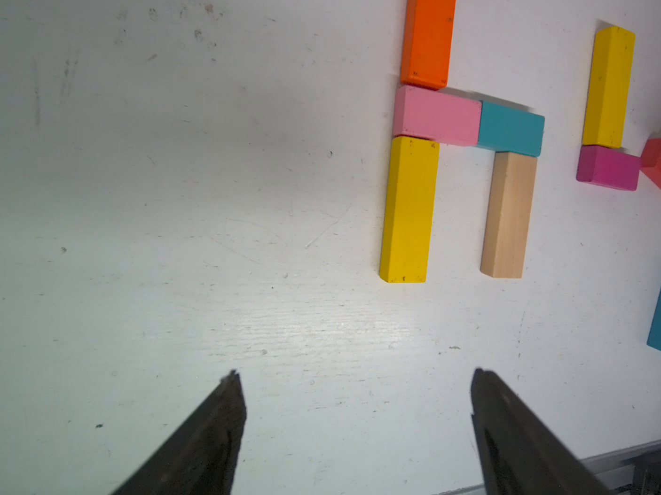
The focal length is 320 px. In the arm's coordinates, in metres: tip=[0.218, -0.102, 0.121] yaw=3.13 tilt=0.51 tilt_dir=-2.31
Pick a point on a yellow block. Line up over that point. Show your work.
Yellow block: pixel (411, 179)
Where the gripper would land: (303, 278)
Offset right in the picture ≈ 0.067 m
Offset up in the picture ≈ 0.058 m
Picture right, in the arm's axes = (cos(yaw), sin(yaw)) = (cos(3.13), sin(3.13)) = (-1.000, 0.012)
Picture up, in the arm's axes = (-sin(yaw), cos(yaw)) = (-0.012, -1.000)
Move = offset right * picture right + offset up * picture up = 0.067 * (-1.000, 0.012) + 0.058 * (-0.012, -1.000) = (-0.068, -0.057) m
Target = tip + move = (0.218, -0.102) + (-0.068, -0.057) = (0.150, -0.159) m
Length of the move = sqrt((-0.068)^2 + (-0.057)^2) = 0.089 m
Lined up before moving (within 0.02 m)? 0.089 >= 0.02, so no
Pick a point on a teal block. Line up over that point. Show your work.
Teal block: pixel (511, 129)
Where the gripper would land: (303, 278)
Offset right in the picture ≈ 0.148 m
Offset up in the picture ≈ 0.090 m
Picture right, in the arm's axes = (cos(yaw), sin(yaw)) = (cos(3.13), sin(3.13)) = (-1.000, 0.012)
Picture up, in the arm's axes = (-sin(yaw), cos(yaw)) = (-0.012, -1.000)
Move = offset right * picture right + offset up * picture up = 0.148 * (-1.000, 0.012) + 0.090 * (-0.012, -1.000) = (-0.149, -0.088) m
Target = tip + move = (0.218, -0.102) + (-0.149, -0.088) = (0.069, -0.190) m
Length of the move = sqrt((-0.149)^2 + (-0.088)^2) = 0.173 m
Lined up before moving (within 0.02 m)? 0.173 >= 0.02, so no
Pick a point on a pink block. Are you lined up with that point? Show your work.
Pink block: pixel (436, 116)
Where the gripper would land: (303, 278)
Offset right in the picture ≈ 0.085 m
Offset up in the picture ≈ 0.095 m
Picture right, in the arm's axes = (cos(yaw), sin(yaw)) = (cos(3.13), sin(3.13)) = (-1.000, 0.012)
Picture up, in the arm's axes = (-sin(yaw), cos(yaw)) = (-0.012, -1.000)
Move = offset right * picture right + offset up * picture up = 0.085 * (-1.000, 0.012) + 0.095 * (-0.012, -1.000) = (-0.086, -0.094) m
Target = tip + move = (0.218, -0.102) + (-0.086, -0.094) = (0.132, -0.196) m
Length of the move = sqrt((-0.086)^2 + (-0.094)^2) = 0.127 m
Lined up (within 0.02 m)? 0.127 >= 0.02, so no
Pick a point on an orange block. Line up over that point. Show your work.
Orange block: pixel (432, 79)
Where the gripper would land: (303, 278)
Offset right in the picture ≈ 0.083 m
Offset up in the picture ≈ 0.117 m
Picture right, in the arm's axes = (cos(yaw), sin(yaw)) = (cos(3.13), sin(3.13)) = (-1.000, 0.012)
Picture up, in the arm's axes = (-sin(yaw), cos(yaw)) = (-0.012, -1.000)
Move = offset right * picture right + offset up * picture up = 0.083 * (-1.000, 0.012) + 0.117 * (-0.012, -1.000) = (-0.084, -0.116) m
Target = tip + move = (0.218, -0.102) + (-0.084, -0.116) = (0.134, -0.218) m
Length of the move = sqrt((-0.084)^2 + (-0.116)^2) = 0.143 m
Lined up before moving (within 0.02 m)? 0.143 >= 0.02, so no
